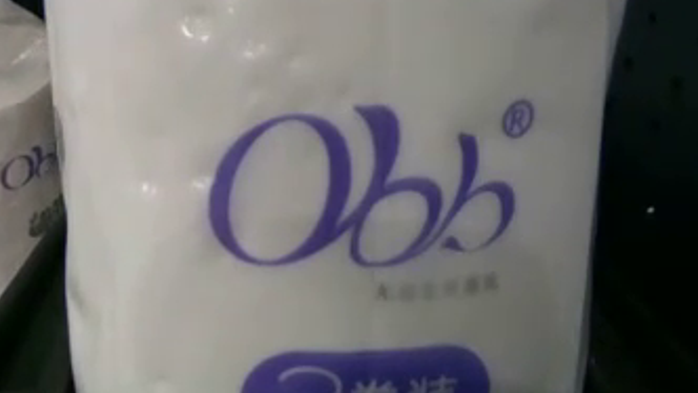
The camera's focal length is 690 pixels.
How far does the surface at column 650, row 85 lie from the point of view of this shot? 38.3 cm.
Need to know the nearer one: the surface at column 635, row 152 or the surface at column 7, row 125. The surface at column 7, row 125.
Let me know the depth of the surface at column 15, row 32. Maybe 23.3 cm.
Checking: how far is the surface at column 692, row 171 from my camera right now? 38.8 cm or so.
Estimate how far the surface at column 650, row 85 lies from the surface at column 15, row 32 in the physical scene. Roughly 31.0 cm.
